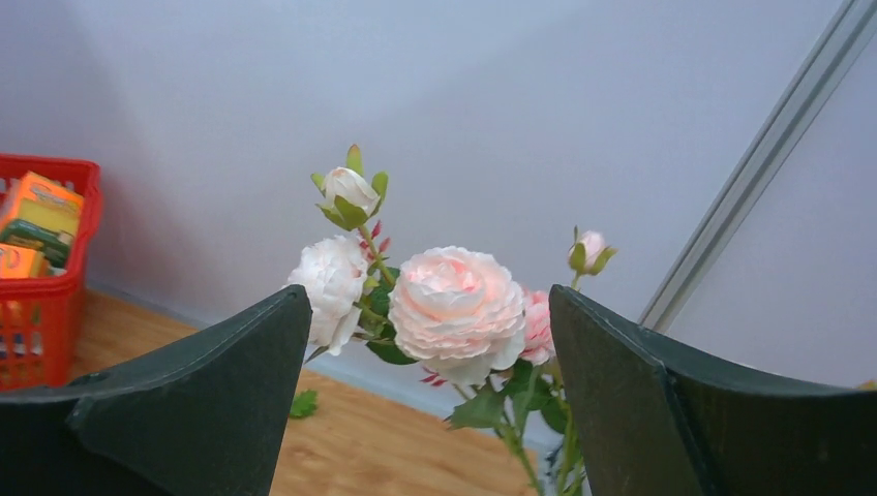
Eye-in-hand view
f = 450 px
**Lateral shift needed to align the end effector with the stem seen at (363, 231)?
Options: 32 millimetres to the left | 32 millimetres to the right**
32 millimetres to the left

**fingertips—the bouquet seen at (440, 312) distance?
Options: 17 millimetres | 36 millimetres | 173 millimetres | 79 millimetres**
79 millimetres

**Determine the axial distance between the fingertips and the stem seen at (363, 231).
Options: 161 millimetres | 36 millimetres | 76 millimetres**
76 millimetres

